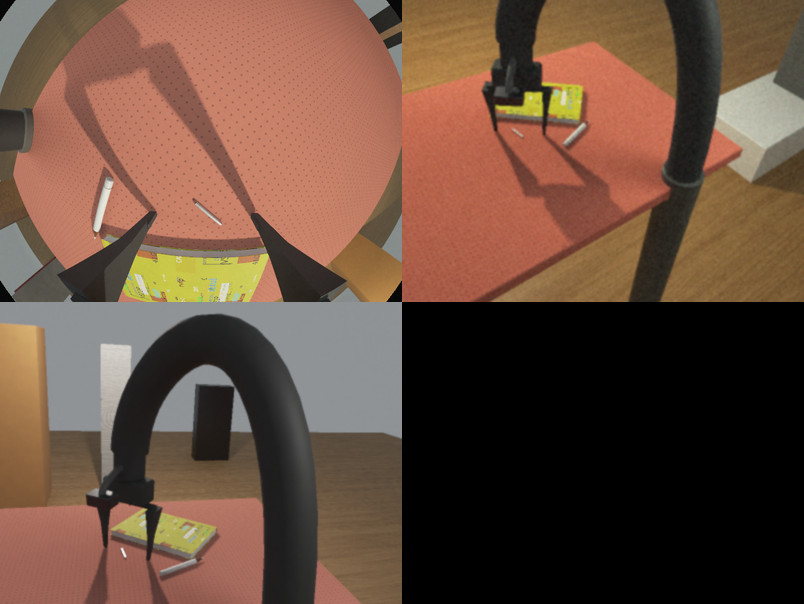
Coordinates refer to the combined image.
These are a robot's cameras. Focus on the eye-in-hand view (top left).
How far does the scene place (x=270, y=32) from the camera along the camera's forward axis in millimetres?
127

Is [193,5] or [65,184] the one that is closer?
[193,5]

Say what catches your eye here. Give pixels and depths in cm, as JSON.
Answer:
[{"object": "book", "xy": [194, 273], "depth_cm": 13.7}, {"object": "pen", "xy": [102, 204], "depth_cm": 13.8}]

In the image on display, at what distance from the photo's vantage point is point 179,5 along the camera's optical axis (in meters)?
0.126

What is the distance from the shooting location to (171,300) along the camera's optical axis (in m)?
0.144

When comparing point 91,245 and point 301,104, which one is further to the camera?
point 91,245

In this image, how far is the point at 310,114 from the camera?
13.4cm

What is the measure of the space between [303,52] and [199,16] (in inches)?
5.40

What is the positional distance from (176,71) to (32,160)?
0.309 meters

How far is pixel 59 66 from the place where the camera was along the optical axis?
5.34 inches

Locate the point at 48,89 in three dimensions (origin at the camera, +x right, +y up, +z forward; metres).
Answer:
(-0.258, 0.104, 0.139)

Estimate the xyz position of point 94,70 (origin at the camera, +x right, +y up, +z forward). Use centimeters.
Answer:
(-13.6, 10.3, 13.6)

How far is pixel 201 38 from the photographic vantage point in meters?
0.131

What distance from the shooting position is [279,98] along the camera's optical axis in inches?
5.27

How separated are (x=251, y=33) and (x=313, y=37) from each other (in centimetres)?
10.6

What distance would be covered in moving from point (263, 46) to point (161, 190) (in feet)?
0.634

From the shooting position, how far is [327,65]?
12.7cm
